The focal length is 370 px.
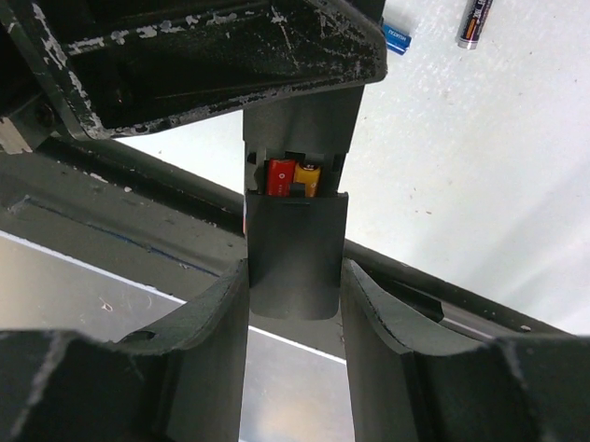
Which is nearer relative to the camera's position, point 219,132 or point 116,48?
point 116,48

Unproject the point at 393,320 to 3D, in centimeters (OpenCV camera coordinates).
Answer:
(2.3, 2.3, 8.3)

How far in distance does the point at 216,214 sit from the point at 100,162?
10.4 cm

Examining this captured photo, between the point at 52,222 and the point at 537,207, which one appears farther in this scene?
the point at 52,222

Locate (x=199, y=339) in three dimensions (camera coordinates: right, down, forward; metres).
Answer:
(-0.018, 0.023, 0.069)

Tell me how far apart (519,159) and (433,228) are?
0.254ft

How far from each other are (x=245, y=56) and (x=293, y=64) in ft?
0.04

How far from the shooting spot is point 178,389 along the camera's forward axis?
2.20 inches

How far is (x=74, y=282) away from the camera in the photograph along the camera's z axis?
0.40 m

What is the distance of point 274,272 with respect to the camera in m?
0.14

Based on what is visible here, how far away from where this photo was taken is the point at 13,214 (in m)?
0.34

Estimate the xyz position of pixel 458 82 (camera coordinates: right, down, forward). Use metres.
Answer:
(0.097, -0.082, 0.215)

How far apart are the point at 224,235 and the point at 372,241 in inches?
5.02

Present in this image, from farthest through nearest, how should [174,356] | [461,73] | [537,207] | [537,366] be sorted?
[537,207] > [461,73] > [174,356] > [537,366]

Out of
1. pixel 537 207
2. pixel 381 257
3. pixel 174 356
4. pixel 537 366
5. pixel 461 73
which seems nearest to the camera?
pixel 537 366

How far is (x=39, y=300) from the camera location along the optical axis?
0.44 meters

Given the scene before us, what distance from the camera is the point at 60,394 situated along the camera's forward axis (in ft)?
0.11

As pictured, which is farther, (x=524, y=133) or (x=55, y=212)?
(x=55, y=212)

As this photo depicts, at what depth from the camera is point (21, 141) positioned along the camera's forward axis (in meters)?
0.09

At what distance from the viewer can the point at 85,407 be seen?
0.124 feet

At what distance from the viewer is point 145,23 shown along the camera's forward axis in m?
0.09

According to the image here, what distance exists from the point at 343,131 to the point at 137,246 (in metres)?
0.28

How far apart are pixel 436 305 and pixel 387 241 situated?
0.318 ft
